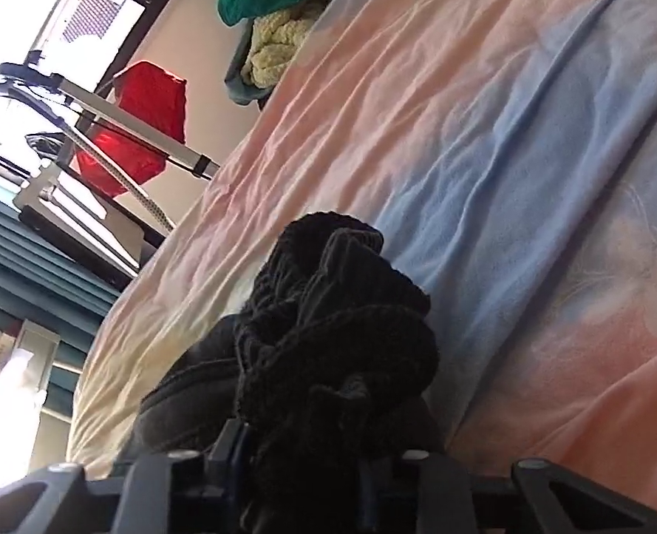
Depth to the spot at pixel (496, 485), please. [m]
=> roughly 0.09 m
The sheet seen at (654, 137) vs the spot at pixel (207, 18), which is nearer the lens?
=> the sheet seen at (654, 137)
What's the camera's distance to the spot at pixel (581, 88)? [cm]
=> roughly 29 cm
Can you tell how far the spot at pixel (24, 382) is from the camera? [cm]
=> roughly 165 cm
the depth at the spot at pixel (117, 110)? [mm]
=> roughly 1205 mm
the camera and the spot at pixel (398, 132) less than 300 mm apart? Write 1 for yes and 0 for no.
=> 0
